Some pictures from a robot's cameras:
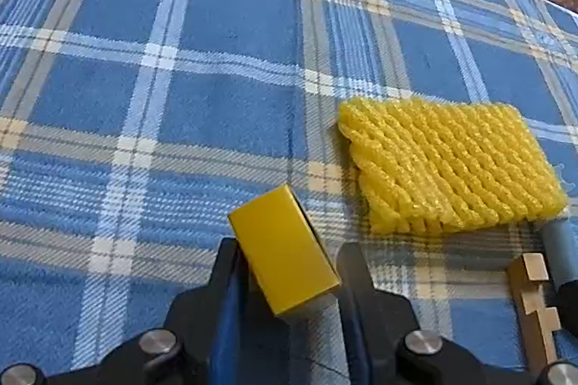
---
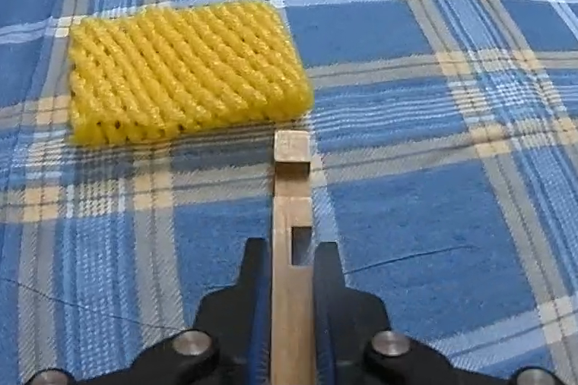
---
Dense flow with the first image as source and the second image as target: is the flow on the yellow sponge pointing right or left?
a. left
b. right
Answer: a. left
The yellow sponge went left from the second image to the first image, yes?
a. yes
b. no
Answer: b. no
